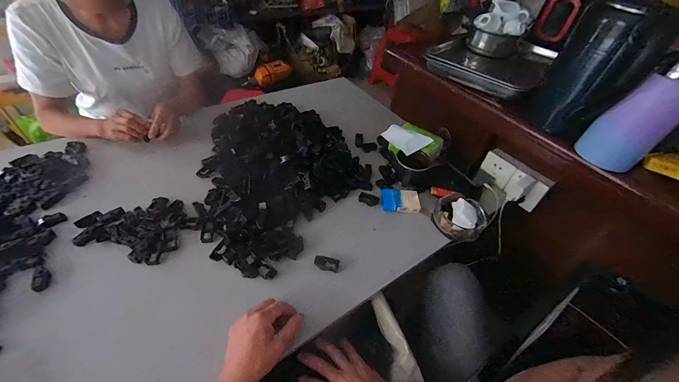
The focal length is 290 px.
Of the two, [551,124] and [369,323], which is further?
[551,124]

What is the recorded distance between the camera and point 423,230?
2.185 ft

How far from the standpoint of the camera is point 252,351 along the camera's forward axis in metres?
0.407

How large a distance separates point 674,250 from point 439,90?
58.7cm

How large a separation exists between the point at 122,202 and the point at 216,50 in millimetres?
1307

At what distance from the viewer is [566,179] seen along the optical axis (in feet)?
2.120

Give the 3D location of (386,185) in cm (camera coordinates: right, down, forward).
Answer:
(12.2, -1.4, 75.0)

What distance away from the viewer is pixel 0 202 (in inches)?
22.72

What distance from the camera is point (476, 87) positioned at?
700 millimetres

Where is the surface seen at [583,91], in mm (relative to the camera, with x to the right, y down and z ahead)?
(471, -192, 550)

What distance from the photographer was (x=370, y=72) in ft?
7.416

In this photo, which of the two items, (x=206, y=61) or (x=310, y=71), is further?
(x=310, y=71)

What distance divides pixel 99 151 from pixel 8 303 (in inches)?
15.43

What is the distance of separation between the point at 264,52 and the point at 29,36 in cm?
133.6

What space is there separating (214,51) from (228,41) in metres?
0.097

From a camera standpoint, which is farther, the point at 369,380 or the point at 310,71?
the point at 310,71

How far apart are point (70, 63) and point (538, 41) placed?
1371mm

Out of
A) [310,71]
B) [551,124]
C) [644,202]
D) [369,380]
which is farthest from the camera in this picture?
[310,71]

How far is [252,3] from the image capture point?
1.755m

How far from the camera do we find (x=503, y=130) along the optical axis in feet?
2.307

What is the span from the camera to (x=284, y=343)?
0.440m

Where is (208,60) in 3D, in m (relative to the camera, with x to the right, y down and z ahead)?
(-0.739, -0.734, 1.609)

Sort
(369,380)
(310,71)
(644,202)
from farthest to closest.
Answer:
(310,71)
(644,202)
(369,380)
